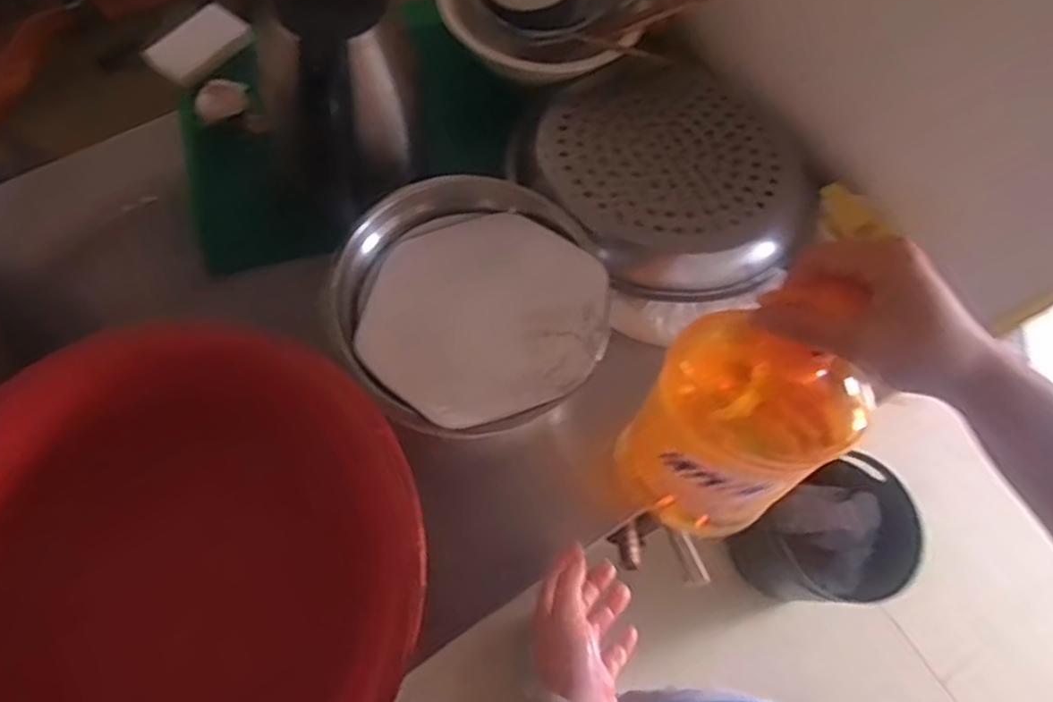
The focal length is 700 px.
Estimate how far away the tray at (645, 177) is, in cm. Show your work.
Opposite edges: (559, 88), (756, 294)
True size ≈ 27.7 cm
Size in the image = √((756 − 559)² + (294 − 88)²) = 285 px
Depth = focal length × true size / size in the image = 700 × 27.7 / 285 = 68.0 cm
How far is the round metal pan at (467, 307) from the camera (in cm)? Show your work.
Opposite edges: (323, 304), (610, 304)
True size ≈ 23.3 cm
Size in the image = 610 − 323 = 287 px
Depth = focal length × true size / size in the image = 700 × 23.3 / 287 = 56.8 cm
